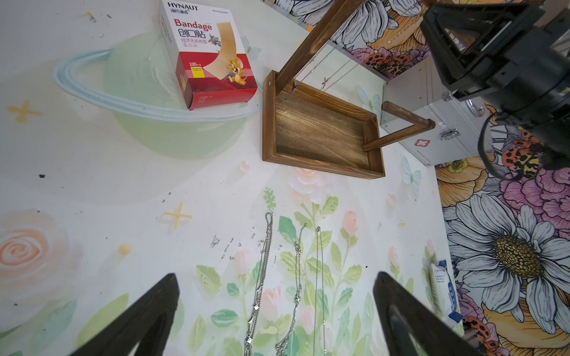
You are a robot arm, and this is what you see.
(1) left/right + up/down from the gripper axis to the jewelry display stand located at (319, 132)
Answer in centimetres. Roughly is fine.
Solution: right: 9 centimetres, then down: 4 centimetres
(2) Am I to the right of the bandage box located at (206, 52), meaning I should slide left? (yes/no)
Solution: yes
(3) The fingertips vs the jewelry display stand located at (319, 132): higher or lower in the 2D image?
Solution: lower
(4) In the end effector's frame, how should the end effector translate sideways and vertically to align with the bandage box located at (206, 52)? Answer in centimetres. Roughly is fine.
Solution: left: 10 centimetres, then up: 10 centimetres
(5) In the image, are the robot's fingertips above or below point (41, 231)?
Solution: below
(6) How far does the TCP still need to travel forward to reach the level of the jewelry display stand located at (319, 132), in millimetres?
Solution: 359 millimetres
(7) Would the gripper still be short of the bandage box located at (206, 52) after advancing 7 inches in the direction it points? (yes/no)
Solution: yes
